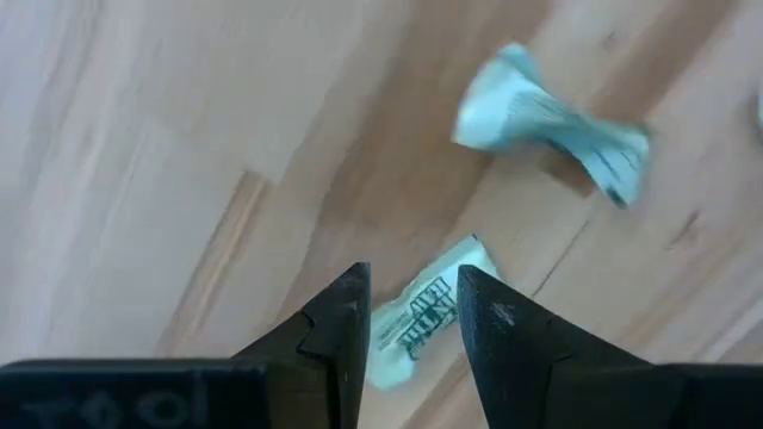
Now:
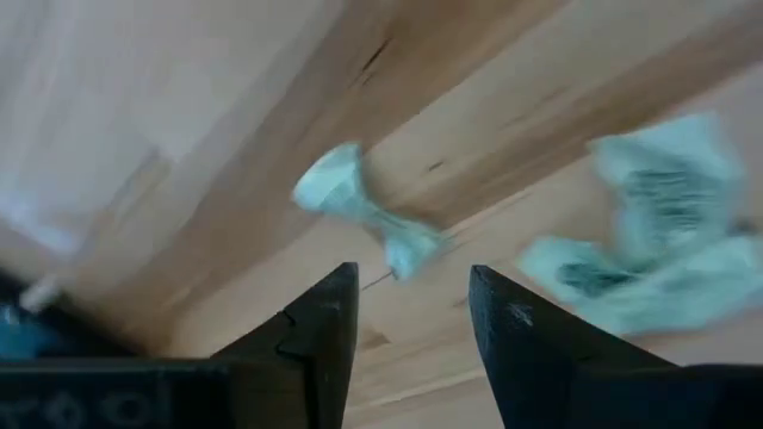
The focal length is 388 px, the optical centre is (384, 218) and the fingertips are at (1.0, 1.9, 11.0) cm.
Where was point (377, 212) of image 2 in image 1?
[572, 116]
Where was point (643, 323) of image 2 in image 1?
out of view
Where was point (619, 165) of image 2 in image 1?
out of view
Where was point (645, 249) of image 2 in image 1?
out of view
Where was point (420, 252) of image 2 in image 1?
[640, 153]
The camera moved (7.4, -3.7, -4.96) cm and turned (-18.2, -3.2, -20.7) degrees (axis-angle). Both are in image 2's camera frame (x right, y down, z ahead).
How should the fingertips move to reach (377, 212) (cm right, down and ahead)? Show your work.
Match in image 1: (572, 116)
Lens distortion: small
Corrected for the turn = (572, 116) rotated by (18.2, 3.2, 20.7) degrees = (676, 59)
Parallax in x = 676 − 377 = 299 px
Pixels from centre = 676 − 384 = 292 px
Depth = (focal length × move right − pixels from centre × move ahead) / parallax = (388 × 7.4 − 292 × (-4.96)) / 299 = (2871.2 − (-1448.32)) / 299 = 4319.52 / 299 = 14.4 cm
Right of the camera = (x − centre x) × depth / focal length = (377 − 384) × 14.4 / 388 = -0.3 cm
Down from the camera = (y − centre y) × depth / focal length = (212 − 218) × 14.4 / 388 = -0.2 cm
Offset = (right, down, depth) − fingertips = (-0.3, -0.2, 14.4) − (1.0, 1.9, 11.0) = (-1.3, -2.1, 3.4) cm
Between the fingers? no
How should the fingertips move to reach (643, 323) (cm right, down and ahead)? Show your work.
Match in image 1: out of view, so can't triangulate
Depth by eye ≈ 14.5 cm
Right of the camera = (x − centre x) × depth / focal length = (643 − 384) × 14.5 / 388 = 9.7 cm
Down from the camera = (y − centre y) × depth / focal length = (323 − 218) × 14.5 / 388 = 3.9 cm
Offset = (right, down, depth) − fingertips = (9.7, 3.9, 14.5) − (1.0, 1.9, 11.0) = (8.7, 2.0, 3.5) cm
Between the fingers? no
